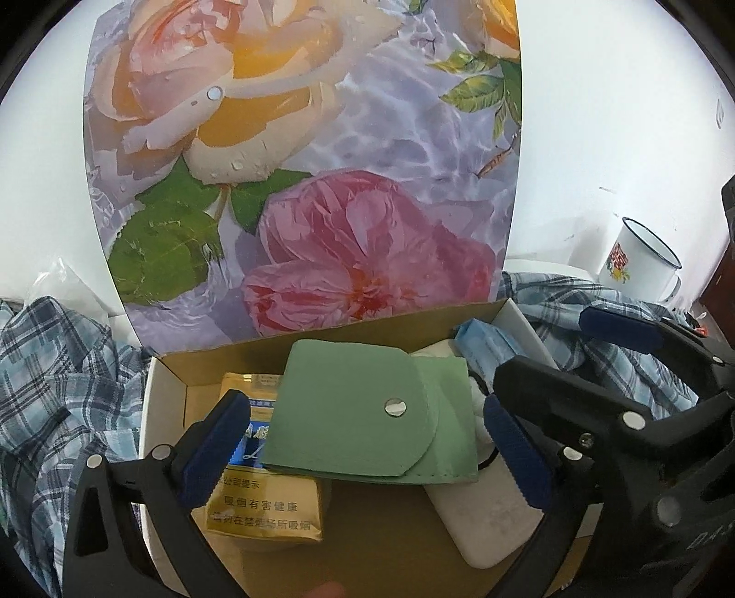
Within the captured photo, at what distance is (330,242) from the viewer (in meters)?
0.163

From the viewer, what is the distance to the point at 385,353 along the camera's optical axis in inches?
5.55

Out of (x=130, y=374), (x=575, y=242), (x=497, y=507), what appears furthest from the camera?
(x=575, y=242)

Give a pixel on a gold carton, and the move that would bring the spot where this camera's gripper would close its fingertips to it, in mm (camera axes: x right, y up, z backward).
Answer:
[266, 506], offset (-42, -47, 39)

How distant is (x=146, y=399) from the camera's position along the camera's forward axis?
0.114 meters

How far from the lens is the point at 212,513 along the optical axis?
83 mm

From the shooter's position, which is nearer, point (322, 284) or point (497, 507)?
point (497, 507)

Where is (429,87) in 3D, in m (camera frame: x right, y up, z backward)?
(0.035, 0.124, -0.119)

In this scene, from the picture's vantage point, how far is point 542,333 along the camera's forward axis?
0.187 meters

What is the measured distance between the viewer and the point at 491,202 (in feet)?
0.535

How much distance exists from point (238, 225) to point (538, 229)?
30.9cm

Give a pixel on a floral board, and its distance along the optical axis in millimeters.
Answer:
[321,161], 136 millimeters

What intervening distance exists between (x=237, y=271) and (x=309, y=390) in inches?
3.50

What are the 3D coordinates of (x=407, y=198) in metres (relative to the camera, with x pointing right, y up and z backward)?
(0.023, 0.065, -0.155)

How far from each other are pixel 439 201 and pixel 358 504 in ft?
0.591

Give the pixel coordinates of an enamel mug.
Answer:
[643, 267]

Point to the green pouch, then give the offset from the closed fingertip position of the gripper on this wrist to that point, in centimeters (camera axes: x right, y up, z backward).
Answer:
(372, 414), offset (0.3, -1.1, 1.1)

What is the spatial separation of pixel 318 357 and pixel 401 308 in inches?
3.14

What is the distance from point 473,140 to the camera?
0.139 meters

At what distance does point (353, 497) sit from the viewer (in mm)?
129

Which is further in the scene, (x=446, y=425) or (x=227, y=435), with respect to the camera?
(x=446, y=425)
